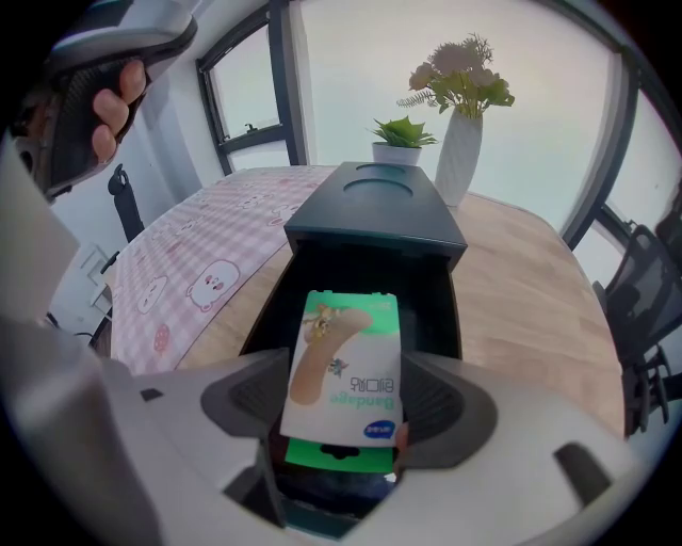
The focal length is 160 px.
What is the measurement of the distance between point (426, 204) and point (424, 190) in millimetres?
42

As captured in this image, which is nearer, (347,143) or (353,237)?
(353,237)

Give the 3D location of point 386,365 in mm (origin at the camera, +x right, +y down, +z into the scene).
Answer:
(26, 57, 89)

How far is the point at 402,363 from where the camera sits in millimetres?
86

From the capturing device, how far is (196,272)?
0.20m

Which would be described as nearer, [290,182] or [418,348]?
[418,348]

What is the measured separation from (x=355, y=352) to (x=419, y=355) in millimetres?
39

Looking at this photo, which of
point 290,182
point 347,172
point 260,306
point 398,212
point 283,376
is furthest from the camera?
point 290,182

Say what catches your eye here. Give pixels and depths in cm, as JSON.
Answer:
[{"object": "packet", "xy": [346, 352], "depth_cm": 9.6}]

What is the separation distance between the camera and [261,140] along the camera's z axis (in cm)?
88.8

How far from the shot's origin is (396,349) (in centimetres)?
9.4

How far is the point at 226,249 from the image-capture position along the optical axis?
22.9 cm

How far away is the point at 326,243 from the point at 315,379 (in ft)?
0.33

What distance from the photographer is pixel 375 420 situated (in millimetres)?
70

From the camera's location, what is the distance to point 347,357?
0.310 ft

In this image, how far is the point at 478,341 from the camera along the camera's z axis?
0.12 metres

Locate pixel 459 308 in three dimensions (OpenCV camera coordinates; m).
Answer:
(0.123, 0.038, 0.146)

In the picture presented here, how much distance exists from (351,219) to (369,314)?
0.08 meters
